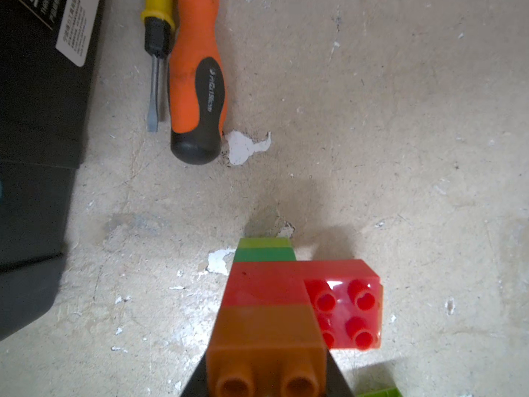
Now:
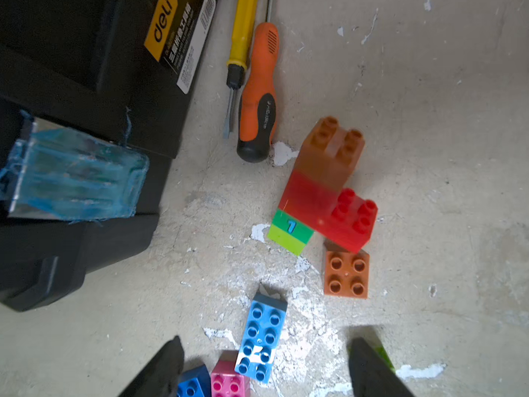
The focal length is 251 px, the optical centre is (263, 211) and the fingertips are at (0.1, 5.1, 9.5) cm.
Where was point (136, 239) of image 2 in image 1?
[20, 306]
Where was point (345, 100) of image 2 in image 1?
[319, 67]
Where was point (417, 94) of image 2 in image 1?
[411, 54]
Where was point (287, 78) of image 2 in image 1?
[236, 39]
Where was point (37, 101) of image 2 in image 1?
out of view
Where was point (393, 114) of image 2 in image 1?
[383, 83]
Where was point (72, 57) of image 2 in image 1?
out of view
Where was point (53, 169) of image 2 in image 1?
out of view
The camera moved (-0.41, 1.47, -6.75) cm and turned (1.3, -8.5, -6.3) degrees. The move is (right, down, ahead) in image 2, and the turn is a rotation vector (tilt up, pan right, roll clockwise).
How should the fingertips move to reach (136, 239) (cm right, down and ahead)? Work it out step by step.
Same point in image 1: (20, 306)
Lens distortion: small
Corrected for the turn = (20, 306) rotated by (-1.3, 8.5, 6.3) degrees = (74, 278)
Shift in x = 74 − 136 = -62 px
Pixels from centre = 74 − 263 = -189 px
Depth = (focal length × move right − pixels from centre × move ahead) ÷ shift = (251 × (-0.41) − (-189) × (-6.75)) ÷ (-62) = (-102.91 − 1275.75) ÷ (-62) = -1378.66 ÷ (-62) = 22.2 cm
Right of the camera ≈ -11.2 cm
Down from the camera ≈ 2.3 cm
Offset = (right, down, depth) − fingertips = (-11.2, 2.3, 22.2) − (0.1, 5.1, 9.5) = (-11.3, -2.8, 12.7) cm
Is that point where the fingertips would close? no
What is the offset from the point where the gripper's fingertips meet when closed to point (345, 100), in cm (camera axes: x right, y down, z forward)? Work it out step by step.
Same point in image 1: (319, 67)
Lens distortion: small
Corrected for the turn = (319, 67) rotated by (-1.3, 8.5, 6.3) degrees = (375, 77)
Shift in x = 375 − 345 = 30 px
Pixels from centre = 375 − 263 = 112 px
Depth = (focal length × move right − pixels from centre × move ahead) ÷ shift = (251 × (-0.41) − 112 × (-6.75)) ÷ 30 = (-102.91 − (-756)) ÷ 30 = 653.09 ÷ 30 = 21.8 cm
Right of the camera ≈ 7.1 cm
Down from the camera ≈ -9.0 cm
Offset = (right, down, depth) − fingertips = (7.1, -9.0, 21.8) − (0.1, 5.1, 9.5) = (7.0, -14.1, 12.3) cm
Is that point where the fingertips would close? no
